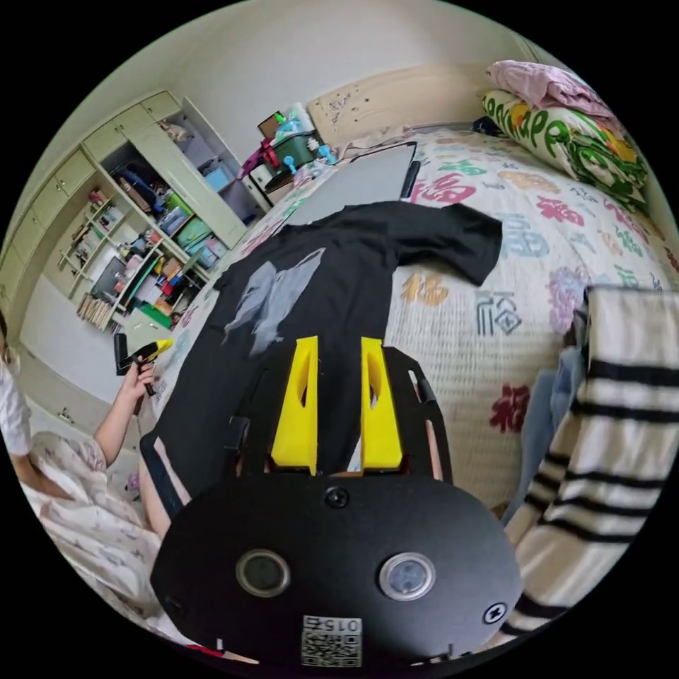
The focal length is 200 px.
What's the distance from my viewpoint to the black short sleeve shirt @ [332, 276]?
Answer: Around 45 centimetres.
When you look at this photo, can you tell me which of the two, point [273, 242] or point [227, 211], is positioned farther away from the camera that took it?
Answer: Point [227, 211].
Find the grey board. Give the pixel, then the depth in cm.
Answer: [368, 180], 74 centimetres
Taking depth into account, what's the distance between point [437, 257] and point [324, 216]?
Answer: Around 53 centimetres.
